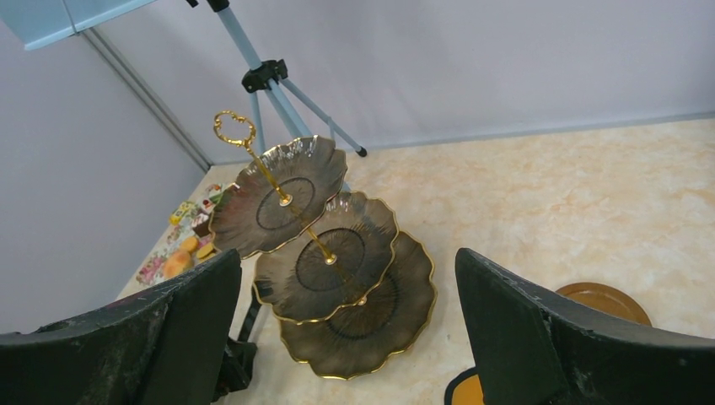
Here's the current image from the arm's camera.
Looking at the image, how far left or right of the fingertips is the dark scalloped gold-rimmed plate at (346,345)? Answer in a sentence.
For the fingers to line up with the dark scalloped gold-rimmed plate at (346,345), the hand should shift 1.2 centimeters to the left.
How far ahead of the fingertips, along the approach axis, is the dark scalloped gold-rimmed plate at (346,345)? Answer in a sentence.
In the pointing direction, the distance still to close between the jaws and the dark scalloped gold-rimmed plate at (346,345) is 10.0 centimeters.
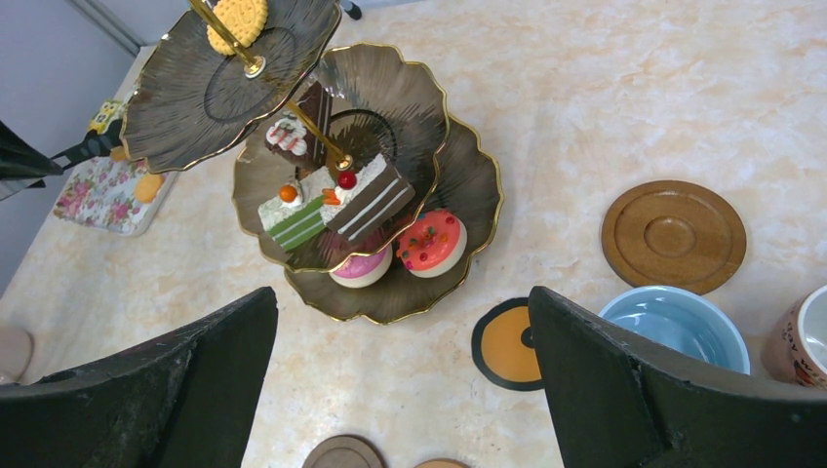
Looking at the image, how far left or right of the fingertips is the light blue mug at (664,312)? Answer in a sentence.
For the fingers to line up with the light blue mug at (664,312), the hand should shift 19.2 centimeters to the right.
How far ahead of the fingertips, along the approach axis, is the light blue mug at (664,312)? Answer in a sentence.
In the pointing direction, the distance still to close between the jaws and the light blue mug at (664,312) is 7.8 centimeters.
